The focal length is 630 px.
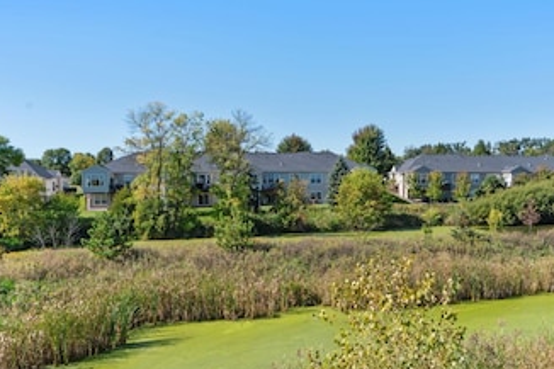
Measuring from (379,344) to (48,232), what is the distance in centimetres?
3475

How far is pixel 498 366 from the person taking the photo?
30.2 ft

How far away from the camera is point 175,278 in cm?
1916

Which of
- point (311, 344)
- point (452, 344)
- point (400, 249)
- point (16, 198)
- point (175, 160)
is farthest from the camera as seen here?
point (175, 160)

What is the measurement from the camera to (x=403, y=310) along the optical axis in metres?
7.88

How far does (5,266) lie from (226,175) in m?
28.8

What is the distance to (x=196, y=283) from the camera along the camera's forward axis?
18.7 m

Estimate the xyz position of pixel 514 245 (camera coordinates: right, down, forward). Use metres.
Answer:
(10.26, 2.66, 26.27)

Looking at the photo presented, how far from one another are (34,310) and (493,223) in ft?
105

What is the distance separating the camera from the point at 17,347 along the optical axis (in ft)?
42.8

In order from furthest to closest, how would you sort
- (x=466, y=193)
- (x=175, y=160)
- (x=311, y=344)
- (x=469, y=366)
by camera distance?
1. (x=466, y=193)
2. (x=175, y=160)
3. (x=311, y=344)
4. (x=469, y=366)

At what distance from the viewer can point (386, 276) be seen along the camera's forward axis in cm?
792

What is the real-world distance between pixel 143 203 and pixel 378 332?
35.0 m

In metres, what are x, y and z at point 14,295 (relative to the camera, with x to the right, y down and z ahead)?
(-6.65, 2.86, 17.34)

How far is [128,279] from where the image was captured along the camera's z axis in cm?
1895

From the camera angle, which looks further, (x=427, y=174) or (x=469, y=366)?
(x=427, y=174)

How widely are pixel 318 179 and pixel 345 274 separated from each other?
2110 inches

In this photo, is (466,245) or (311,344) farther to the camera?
(466,245)

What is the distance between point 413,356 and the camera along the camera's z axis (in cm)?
710

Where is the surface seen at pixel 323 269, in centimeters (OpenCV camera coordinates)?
(161, 288, 2129)

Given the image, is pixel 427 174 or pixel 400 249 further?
pixel 427 174

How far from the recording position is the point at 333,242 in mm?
26567

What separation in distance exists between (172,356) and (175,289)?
14.0 ft
